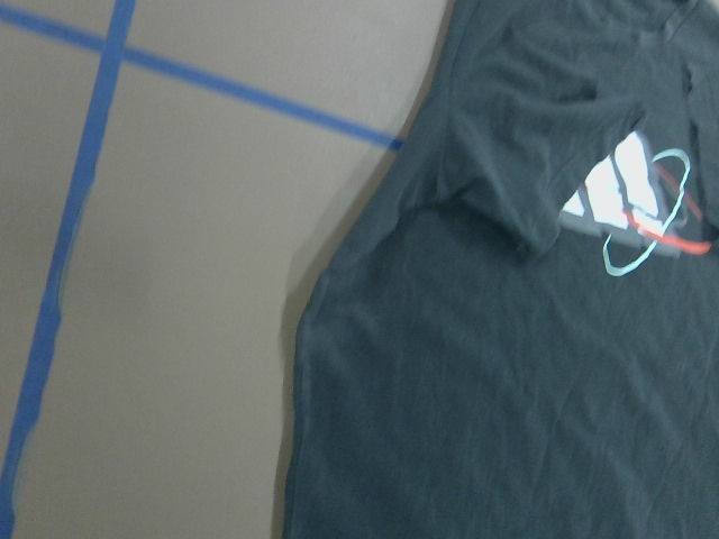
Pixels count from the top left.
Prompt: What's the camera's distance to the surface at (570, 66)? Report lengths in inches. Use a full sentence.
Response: The distance between the lens and the surface at (570, 66) is 16.9 in.

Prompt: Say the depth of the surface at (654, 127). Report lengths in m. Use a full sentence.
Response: The distance from the camera to the surface at (654, 127) is 0.473 m.

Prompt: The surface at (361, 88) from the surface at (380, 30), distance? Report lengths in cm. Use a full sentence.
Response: The estimated distance from the surface at (380, 30) to the surface at (361, 88) is 4.7 cm.

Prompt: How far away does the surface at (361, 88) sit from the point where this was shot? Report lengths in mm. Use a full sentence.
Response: The range from the camera to the surface at (361, 88) is 341 mm.

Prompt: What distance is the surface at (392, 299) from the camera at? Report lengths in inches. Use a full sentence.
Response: The distance from the camera to the surface at (392, 299) is 12.7 in.

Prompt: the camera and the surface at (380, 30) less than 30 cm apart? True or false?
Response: False

